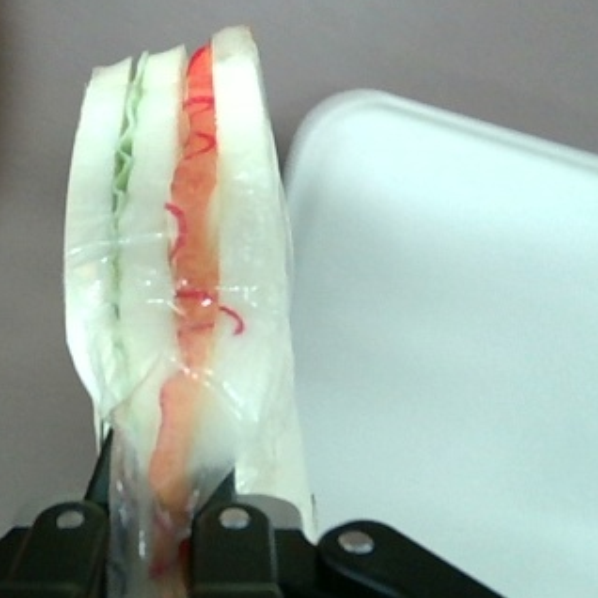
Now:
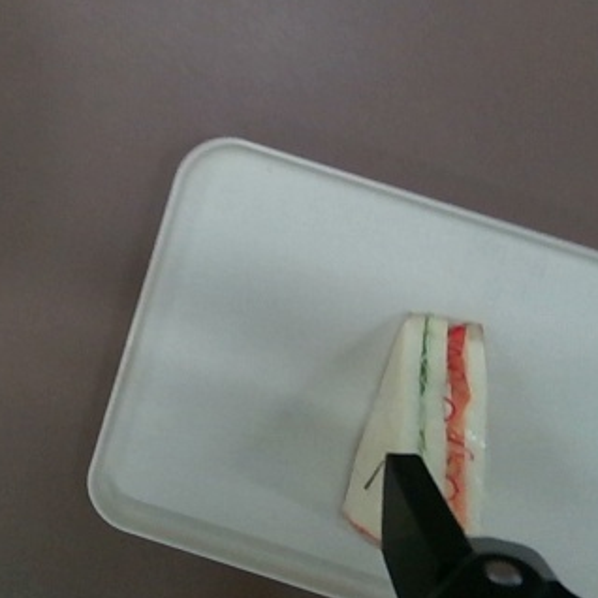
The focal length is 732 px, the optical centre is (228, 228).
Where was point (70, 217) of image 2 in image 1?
hidden
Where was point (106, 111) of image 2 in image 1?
hidden
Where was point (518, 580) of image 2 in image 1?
on the gripper
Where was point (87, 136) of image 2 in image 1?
hidden
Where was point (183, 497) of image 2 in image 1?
hidden
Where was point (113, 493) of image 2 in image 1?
hidden
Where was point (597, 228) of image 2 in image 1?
out of view
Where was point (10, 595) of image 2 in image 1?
out of view
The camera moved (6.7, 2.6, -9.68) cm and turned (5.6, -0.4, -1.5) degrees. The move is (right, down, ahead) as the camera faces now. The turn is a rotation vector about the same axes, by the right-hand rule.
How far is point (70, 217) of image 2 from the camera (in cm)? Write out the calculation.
Match in image 1: hidden, so can't triangulate
Depth by eye ≈ 46.0 cm
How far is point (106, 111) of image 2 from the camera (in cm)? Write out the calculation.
Match in image 1: hidden, so can't triangulate
Depth by eye ≈ 45.0 cm
